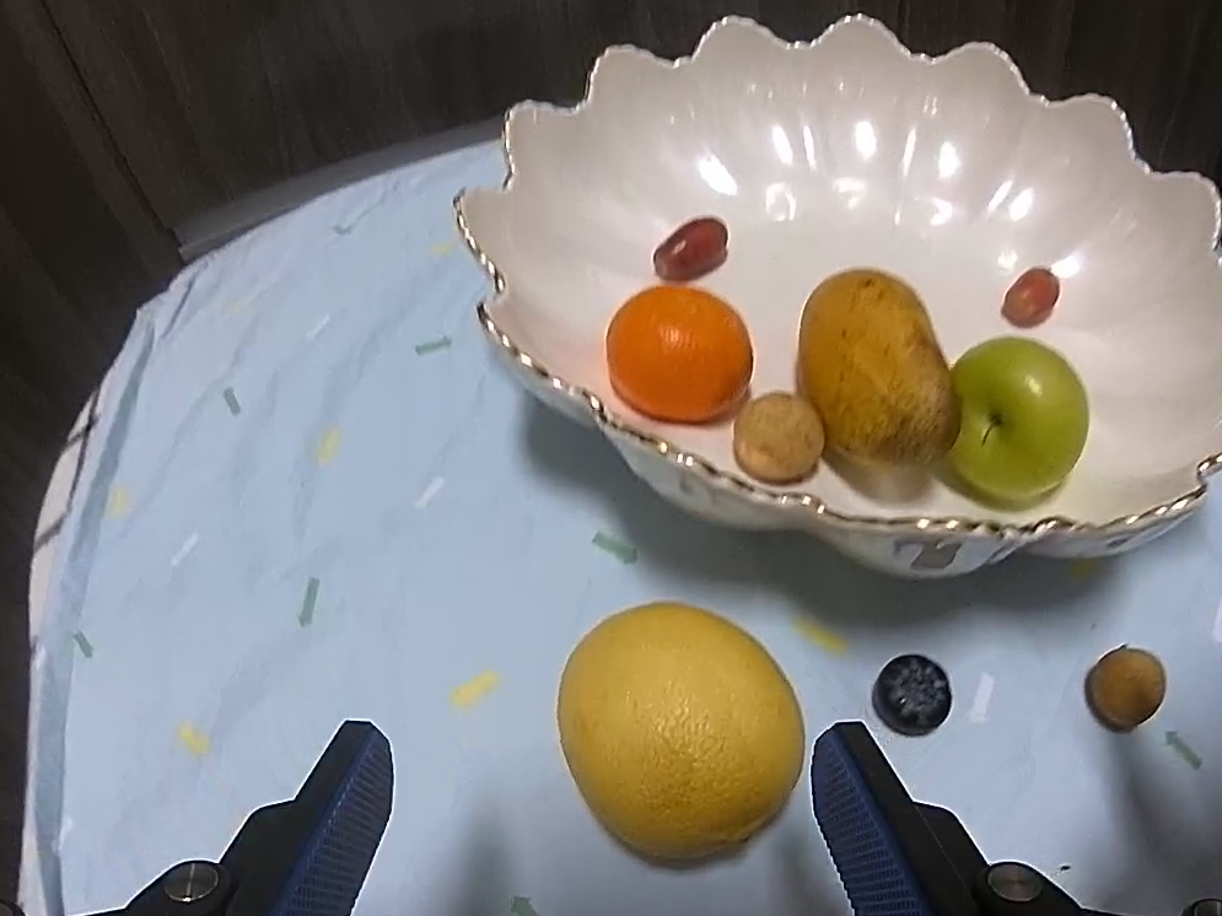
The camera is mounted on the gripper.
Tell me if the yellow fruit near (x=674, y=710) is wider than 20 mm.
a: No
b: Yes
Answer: b
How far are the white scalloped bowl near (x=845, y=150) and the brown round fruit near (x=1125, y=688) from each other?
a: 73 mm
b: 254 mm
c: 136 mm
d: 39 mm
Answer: b
